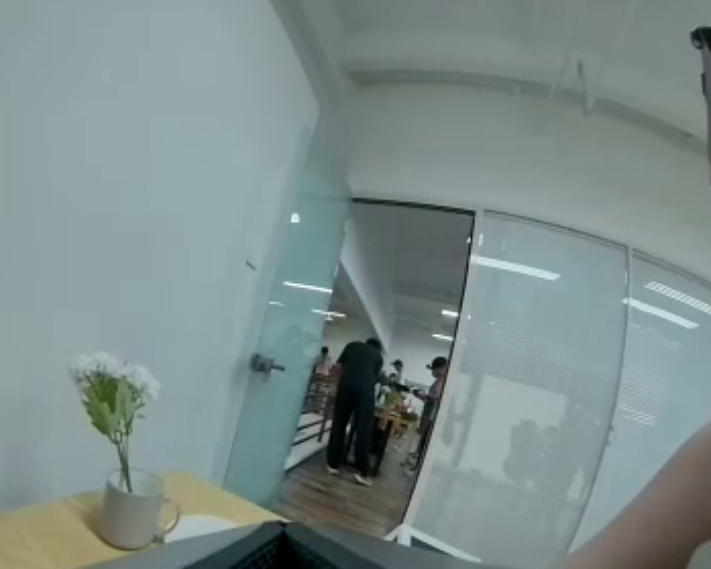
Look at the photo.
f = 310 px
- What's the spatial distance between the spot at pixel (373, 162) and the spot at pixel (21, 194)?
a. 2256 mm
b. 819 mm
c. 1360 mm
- a. 2256 mm
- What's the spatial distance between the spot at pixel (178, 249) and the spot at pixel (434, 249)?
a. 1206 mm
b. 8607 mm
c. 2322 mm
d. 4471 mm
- c. 2322 mm
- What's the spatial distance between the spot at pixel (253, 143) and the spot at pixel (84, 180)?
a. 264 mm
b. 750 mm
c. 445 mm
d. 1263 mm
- b. 750 mm
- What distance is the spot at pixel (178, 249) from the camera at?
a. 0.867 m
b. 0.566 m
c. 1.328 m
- a. 0.867 m
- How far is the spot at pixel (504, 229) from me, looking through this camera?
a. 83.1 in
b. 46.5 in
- a. 83.1 in
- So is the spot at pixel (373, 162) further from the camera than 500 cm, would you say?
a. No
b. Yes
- a. No
